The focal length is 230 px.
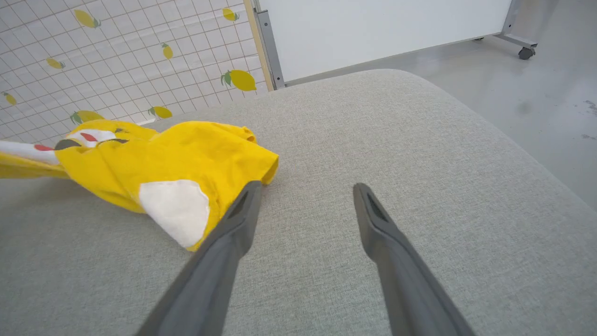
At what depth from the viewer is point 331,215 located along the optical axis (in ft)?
0.722

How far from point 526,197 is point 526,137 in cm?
72.4

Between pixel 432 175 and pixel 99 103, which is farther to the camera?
pixel 99 103

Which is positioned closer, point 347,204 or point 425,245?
point 425,245

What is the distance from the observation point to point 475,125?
297 mm

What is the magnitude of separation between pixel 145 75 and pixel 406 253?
97.3 cm

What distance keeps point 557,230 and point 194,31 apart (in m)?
0.914

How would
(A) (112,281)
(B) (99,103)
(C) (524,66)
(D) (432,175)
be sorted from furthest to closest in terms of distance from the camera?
(C) (524,66) > (B) (99,103) > (D) (432,175) > (A) (112,281)

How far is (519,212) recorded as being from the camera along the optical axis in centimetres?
20.7

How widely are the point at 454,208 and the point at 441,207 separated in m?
0.012

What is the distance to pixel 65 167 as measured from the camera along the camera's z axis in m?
0.228

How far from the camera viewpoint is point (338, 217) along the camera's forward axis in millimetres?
218

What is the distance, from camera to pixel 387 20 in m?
0.955

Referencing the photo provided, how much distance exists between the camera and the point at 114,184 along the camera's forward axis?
0.730 ft

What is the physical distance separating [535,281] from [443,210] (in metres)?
0.081

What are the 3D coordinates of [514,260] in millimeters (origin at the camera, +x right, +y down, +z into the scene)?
(176, 75, 181)

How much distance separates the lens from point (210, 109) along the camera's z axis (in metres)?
0.426

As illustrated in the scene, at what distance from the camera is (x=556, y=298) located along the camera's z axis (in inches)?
6.30

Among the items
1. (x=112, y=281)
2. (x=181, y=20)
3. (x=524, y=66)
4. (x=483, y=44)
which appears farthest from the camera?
(x=483, y=44)

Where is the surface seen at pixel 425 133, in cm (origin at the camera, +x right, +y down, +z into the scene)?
(16.2, -4.3, 29.0)

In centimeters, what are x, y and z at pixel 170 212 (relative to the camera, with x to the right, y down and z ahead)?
(-11.3, 3.9, 20.5)

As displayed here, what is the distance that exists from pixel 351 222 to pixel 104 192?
24.5cm
